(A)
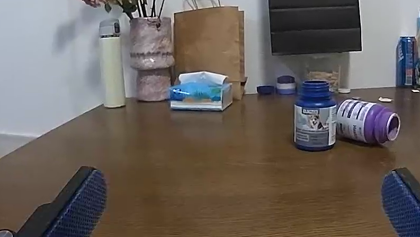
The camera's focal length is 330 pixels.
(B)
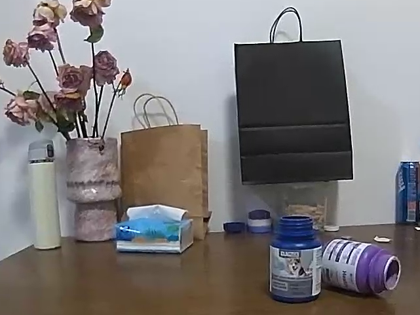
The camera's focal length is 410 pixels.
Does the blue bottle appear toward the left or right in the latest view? right
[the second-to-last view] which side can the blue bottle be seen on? right
